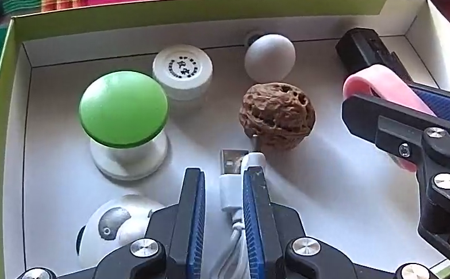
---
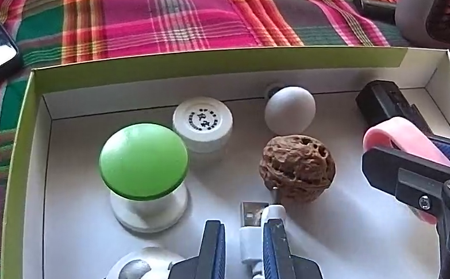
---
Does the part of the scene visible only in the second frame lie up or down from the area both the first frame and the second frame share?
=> up
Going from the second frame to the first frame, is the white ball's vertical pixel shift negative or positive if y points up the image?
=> positive
